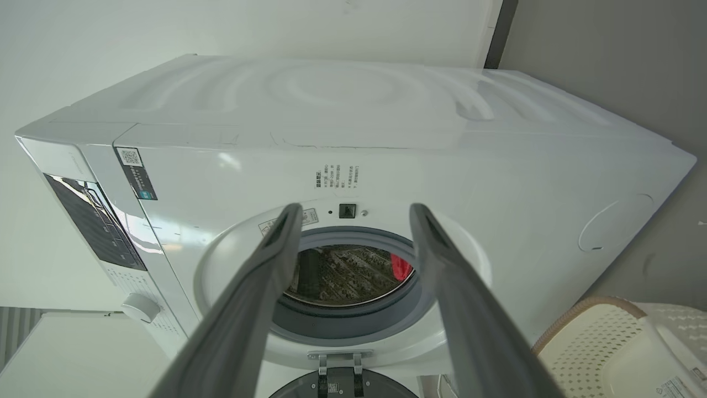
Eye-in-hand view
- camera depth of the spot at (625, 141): 35.4 cm
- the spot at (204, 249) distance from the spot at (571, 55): 78.3 cm
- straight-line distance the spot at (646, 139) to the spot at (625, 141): 5.1 cm
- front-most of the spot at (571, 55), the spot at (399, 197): The spot at (399, 197)
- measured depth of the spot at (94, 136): 27.4 cm
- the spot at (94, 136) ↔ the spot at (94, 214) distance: 11.0 cm
